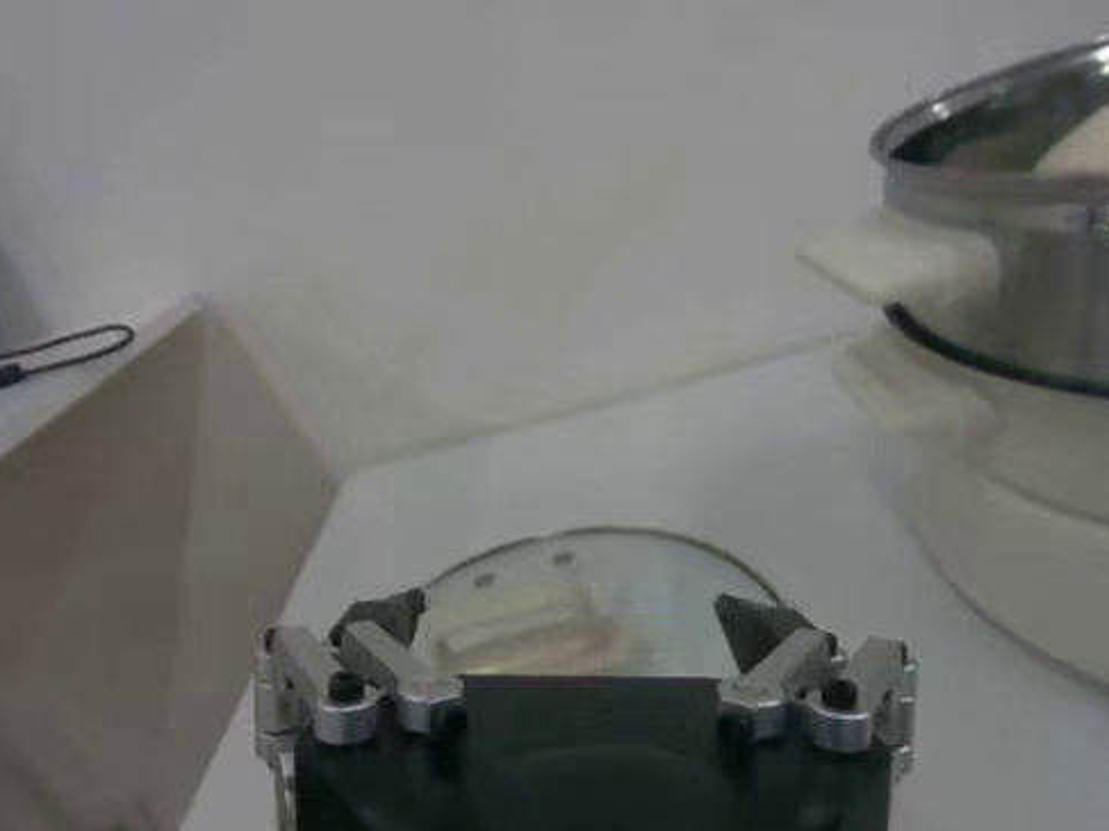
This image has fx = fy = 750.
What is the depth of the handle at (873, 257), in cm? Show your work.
Real span ≈ 7.8 cm
Endpoints: (798, 257), (996, 257)
Apparent span = 996 - 798 = 198 px
Depth = focal length · real span / apparent span = 750 · 7.8 / 198 = 29.5 cm
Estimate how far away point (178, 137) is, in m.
0.59
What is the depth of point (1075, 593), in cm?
29.4
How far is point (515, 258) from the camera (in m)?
0.63
